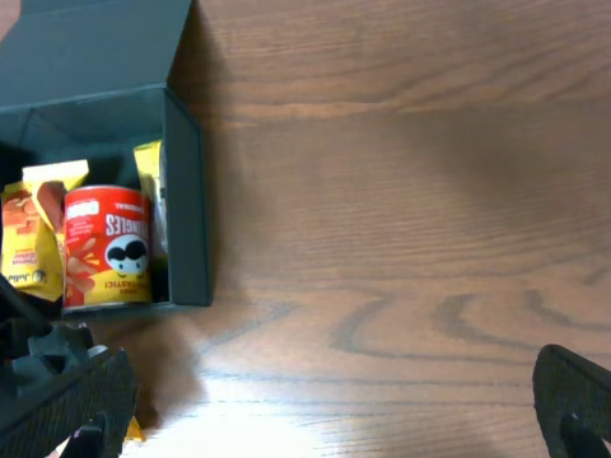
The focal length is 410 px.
Need to know the nearer one: the lid near (83, 48) or the can near (106, 209).
Answer:
can
Please compute the straight-line distance between the lid near (83, 48) and the can near (106, 209). In cm, please. Number only.
Answer:
16.9
How long is the can near (106, 209) in actual size in cm? Number only.
Answer:
9.7
